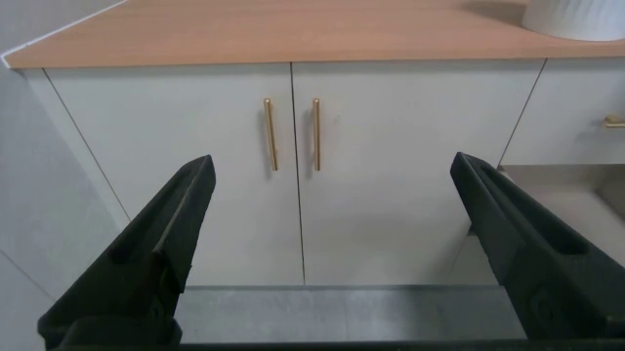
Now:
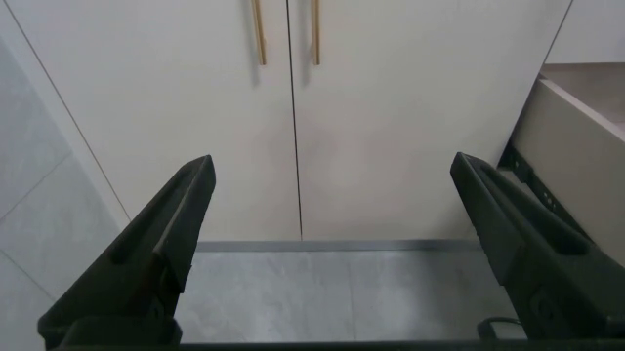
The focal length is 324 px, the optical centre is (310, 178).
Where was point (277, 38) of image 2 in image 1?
[286, 150]
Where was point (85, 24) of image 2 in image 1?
[134, 141]
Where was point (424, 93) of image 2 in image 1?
[405, 184]
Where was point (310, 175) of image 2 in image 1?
[311, 239]
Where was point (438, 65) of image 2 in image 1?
[416, 166]
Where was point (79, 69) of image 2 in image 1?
[126, 169]
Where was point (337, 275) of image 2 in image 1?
[335, 312]
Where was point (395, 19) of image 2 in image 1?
[380, 138]
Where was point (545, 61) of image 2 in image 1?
[502, 164]
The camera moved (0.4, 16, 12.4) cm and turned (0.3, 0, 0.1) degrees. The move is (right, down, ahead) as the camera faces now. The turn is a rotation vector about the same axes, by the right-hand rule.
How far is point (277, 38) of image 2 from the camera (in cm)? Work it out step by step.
Match in image 1: (286, 150)
Lens distortion: small
Without the rotation = (286, 150) rotated by (-0.3, 0, -0.1) degrees = (286, 152)
Parallax in y = 152 - 38 = 114 px
Pixels from centre = 152 - 178 = -26 px
Depth = (focal length * move down - pixels from centre * move ahead) / parallax = (324 * 16 - (-26) * 12.4) / 114 = (5184 - (-322.4)) / 114 = 5506.4 / 114 = 48.3 cm
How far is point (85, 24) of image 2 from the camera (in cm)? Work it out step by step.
Match in image 1: (134, 141)
Lens distortion: small
Without the rotation = (134, 141) rotated by (-0.3, 0, -0.1) degrees = (134, 143)
Parallax in y = 143 - 24 = 119 px
Pixels from centre = 143 - 178 = -35 px
Depth = (focal length * move down - pixels from centre * move ahead) / parallax = (324 * 16 - (-35) * 12.4) / 119 = (5184 - (-434)) / 119 = 5618 / 119 = 47.2 cm
